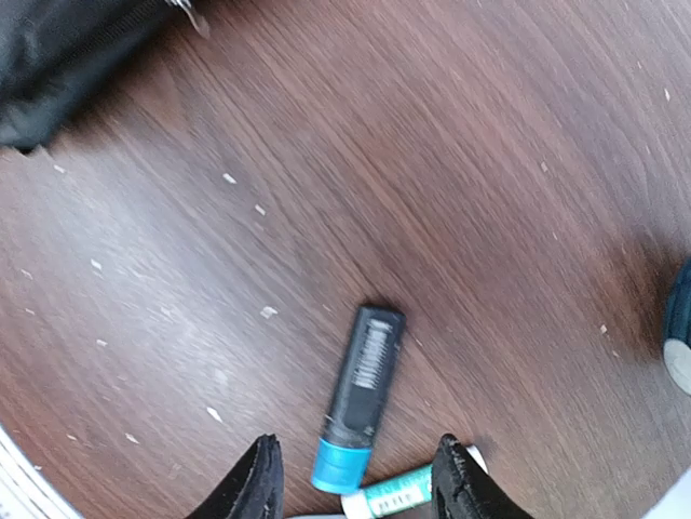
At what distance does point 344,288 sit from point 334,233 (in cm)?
2.7

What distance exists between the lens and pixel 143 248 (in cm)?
16.7

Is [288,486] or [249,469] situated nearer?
[249,469]

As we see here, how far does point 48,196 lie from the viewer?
0.527ft

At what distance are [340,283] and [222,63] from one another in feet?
0.415

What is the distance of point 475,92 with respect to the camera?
6.61 inches

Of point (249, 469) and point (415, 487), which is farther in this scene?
point (415, 487)

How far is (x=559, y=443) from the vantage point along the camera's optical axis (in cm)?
19.3

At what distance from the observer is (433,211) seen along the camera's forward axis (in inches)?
6.81

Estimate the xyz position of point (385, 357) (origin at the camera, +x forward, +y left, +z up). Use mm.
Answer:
(166, -16, -47)

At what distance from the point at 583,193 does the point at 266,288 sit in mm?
180

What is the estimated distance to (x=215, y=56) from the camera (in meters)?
0.159

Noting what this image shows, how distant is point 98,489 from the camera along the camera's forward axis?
181 millimetres

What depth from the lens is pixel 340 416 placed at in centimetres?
16.7

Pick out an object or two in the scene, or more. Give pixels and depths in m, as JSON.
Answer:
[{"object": "blue cap", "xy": [341, 466], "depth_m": 0.168}, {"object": "green-and-white marker", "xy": [394, 496], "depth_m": 0.170}]

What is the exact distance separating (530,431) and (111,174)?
28.3 cm

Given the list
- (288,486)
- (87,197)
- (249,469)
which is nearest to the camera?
(249,469)

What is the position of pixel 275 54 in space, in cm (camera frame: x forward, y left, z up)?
(16.1, 3.7, 10.1)
